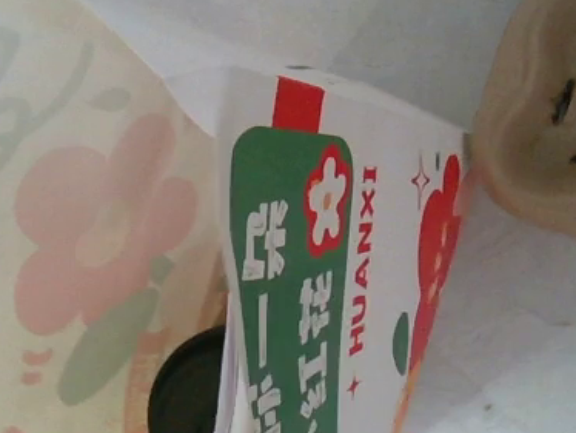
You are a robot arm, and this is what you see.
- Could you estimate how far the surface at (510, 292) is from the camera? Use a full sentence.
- In camera coordinates, the surface at (510, 292) has a depth of 0.327 m.
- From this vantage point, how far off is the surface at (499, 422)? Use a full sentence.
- Relative to the camera, the surface at (499, 422) sits at a depth of 0.330 m.
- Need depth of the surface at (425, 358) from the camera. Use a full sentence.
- The depth of the surface at (425, 358) is 0.344 m.
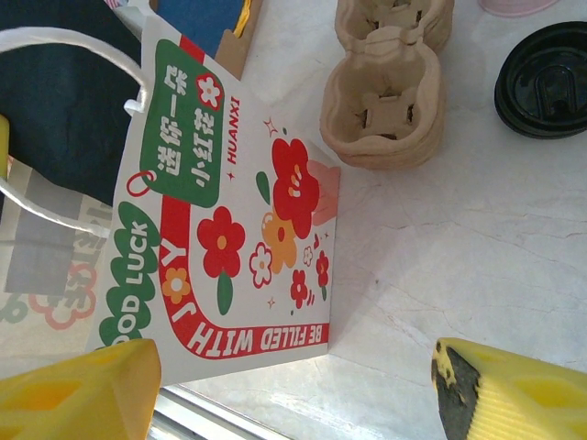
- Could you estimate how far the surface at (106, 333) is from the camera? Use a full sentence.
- In camera coordinates, the surface at (106, 333) has a depth of 0.168 m.
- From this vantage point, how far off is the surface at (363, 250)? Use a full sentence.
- Relative to the camera, the surface at (363, 250) sits at a depth of 0.384 m.
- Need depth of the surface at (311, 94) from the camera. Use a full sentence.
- The depth of the surface at (311, 94) is 0.470 m.
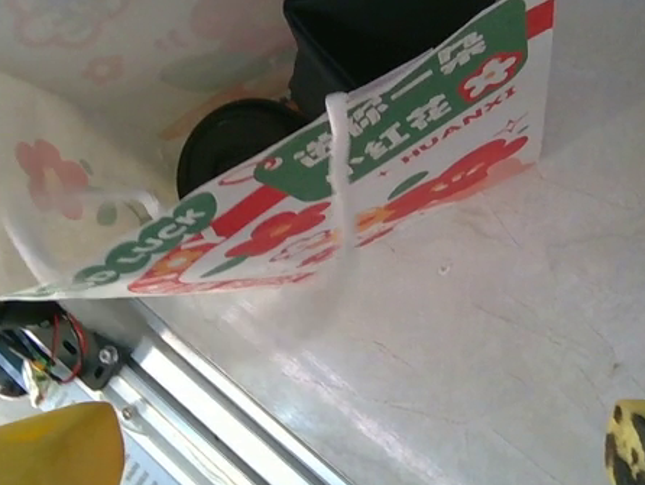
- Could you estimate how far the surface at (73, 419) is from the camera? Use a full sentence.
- In camera coordinates, the surface at (73, 419) has a depth of 0.086 m.
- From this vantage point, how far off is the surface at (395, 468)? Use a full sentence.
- Relative to the camera, the surface at (395, 468) sits at a depth of 0.405 m.
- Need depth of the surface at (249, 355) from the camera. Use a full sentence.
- The depth of the surface at (249, 355) is 0.445 m.
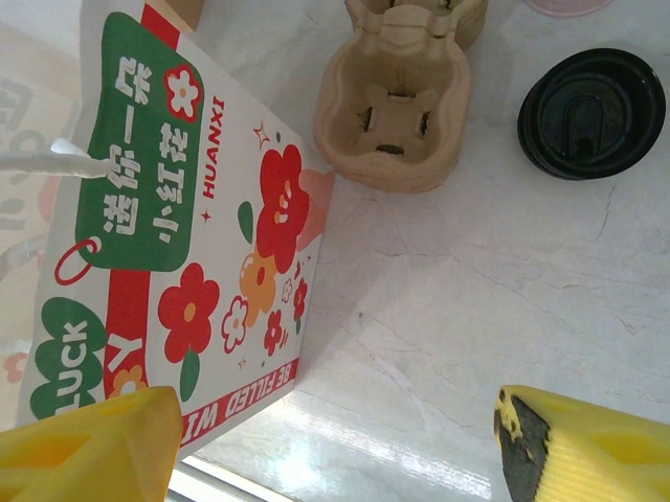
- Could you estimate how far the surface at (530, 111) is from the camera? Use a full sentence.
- In camera coordinates, the surface at (530, 111) has a depth of 0.308 m.
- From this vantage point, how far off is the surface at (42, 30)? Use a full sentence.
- Relative to the camera, the surface at (42, 30) sits at a depth of 0.208 m.
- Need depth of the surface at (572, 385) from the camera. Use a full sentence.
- The depth of the surface at (572, 385) is 0.317 m.
